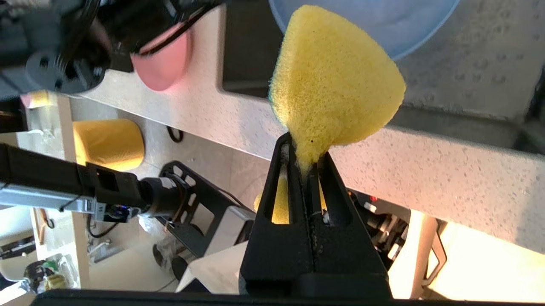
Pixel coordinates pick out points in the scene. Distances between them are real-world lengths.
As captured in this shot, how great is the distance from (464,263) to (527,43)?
860 millimetres

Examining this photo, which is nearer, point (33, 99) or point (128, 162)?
point (33, 99)

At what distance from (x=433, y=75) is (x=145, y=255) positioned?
85.99 inches

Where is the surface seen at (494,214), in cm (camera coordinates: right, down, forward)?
(25.2, 6.7, 30.8)

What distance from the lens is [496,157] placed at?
0.977 ft

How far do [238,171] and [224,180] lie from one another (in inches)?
5.99

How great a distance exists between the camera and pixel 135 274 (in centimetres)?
182.0

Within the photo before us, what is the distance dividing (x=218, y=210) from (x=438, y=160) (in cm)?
43.0

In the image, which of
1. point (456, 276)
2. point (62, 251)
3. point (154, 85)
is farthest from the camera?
point (62, 251)

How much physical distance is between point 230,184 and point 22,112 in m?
1.086

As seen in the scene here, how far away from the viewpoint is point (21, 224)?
109.47 inches

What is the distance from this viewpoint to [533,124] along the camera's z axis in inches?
15.82

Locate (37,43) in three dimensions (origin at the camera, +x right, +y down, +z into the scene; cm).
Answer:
(-20.5, -9.8, 23.7)

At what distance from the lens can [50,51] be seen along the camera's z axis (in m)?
0.241

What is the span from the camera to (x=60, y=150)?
107.0 cm

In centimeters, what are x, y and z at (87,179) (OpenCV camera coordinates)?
(-32.5, 4.3, 47.6)

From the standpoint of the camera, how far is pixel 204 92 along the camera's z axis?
545 mm

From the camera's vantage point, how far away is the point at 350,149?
15.50 inches

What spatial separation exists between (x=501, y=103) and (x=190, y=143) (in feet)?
5.915

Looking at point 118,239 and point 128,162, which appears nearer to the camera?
point 128,162

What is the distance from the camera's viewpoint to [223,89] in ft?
1.731

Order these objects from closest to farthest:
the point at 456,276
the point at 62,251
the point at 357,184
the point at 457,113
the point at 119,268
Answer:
the point at 357,184 < the point at 457,113 < the point at 456,276 < the point at 62,251 < the point at 119,268

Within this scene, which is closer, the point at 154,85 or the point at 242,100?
the point at 242,100
